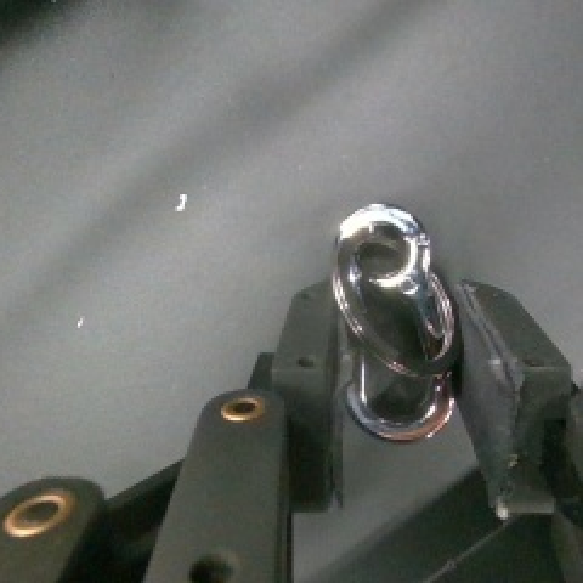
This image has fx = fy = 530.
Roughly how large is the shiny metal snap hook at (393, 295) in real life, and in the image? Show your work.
Actual span ~ 4.5 cm
Edges: (381, 204), (412, 437)
Span in the image = sqrt((412 - 381)**2 + (437 - 204)**2) = 235 px
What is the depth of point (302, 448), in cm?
7.4
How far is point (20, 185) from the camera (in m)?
0.106
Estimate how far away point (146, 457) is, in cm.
11.5
